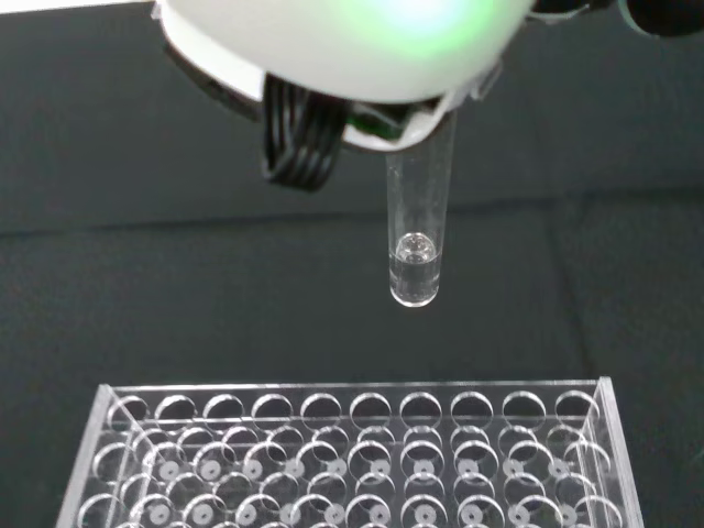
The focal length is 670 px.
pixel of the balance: not in this picture
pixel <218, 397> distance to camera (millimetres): 404
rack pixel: <352, 455>
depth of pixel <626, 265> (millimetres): 450
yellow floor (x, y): not in view
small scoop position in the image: not in this picture
